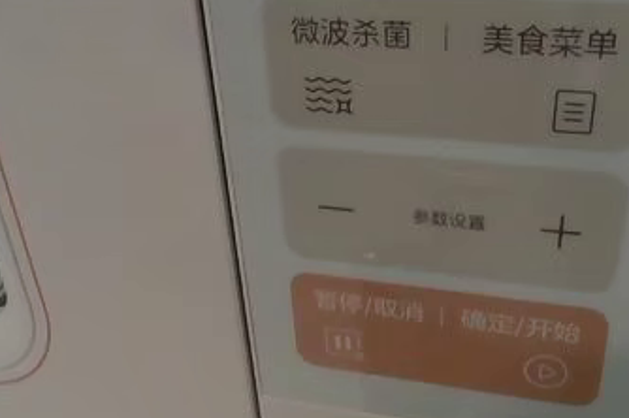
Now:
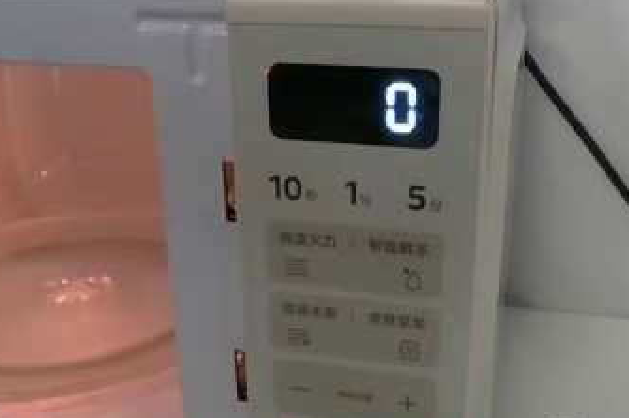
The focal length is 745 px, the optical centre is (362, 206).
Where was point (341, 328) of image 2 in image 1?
[422, 69]
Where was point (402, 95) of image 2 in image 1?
out of view
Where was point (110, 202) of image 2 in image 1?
hidden
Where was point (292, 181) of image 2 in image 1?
out of view
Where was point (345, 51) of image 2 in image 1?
out of view
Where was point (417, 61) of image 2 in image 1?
out of view
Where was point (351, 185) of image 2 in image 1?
out of view
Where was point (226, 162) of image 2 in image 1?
out of view
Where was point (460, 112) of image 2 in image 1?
out of view
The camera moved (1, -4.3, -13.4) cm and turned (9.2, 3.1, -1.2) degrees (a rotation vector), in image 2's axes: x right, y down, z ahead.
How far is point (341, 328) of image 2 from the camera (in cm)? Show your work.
Same point in image 1: (422, 69)
Lens distortion: small
Without the rotation = (422, 69) rotated by (-9.2, -3.1, 1.2) degrees = (382, 191)
Disparity in y = 191 − 328 = -137 px
Pixels from centre = 191 − 206 = -15 px
Depth = (focal length × move down − pixels from centre × move ahead) ÷ disparity = (745 × (-4.3) − (-15) × (-13.4)) ÷ (-137) = (-3203.5 − 201) ÷ (-137) = -3404.5 ÷ (-137) = 24.9 cm
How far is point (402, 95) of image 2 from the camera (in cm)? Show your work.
Same point in image 1: out of view, so can't triangulate
Estimated depth ≈ 21.9 cm
